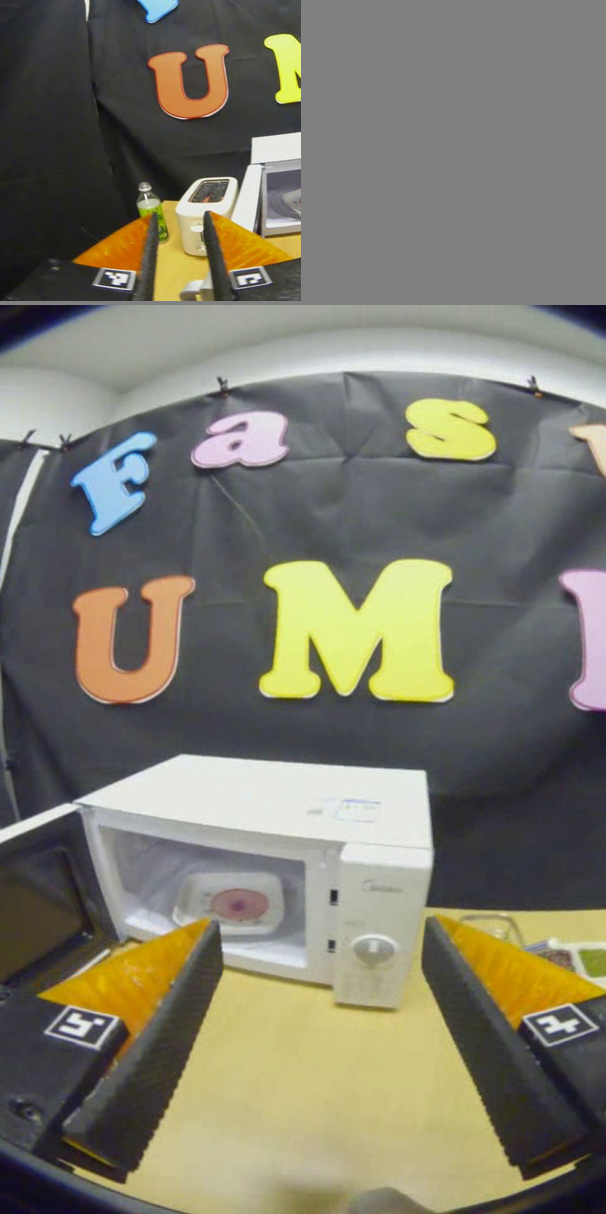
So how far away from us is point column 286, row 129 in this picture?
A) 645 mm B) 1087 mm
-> A
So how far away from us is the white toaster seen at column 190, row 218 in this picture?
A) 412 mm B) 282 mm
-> A
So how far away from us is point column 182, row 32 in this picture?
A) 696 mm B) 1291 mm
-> A
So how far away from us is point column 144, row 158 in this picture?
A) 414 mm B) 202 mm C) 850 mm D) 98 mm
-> C
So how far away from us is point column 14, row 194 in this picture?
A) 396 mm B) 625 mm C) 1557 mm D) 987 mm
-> B
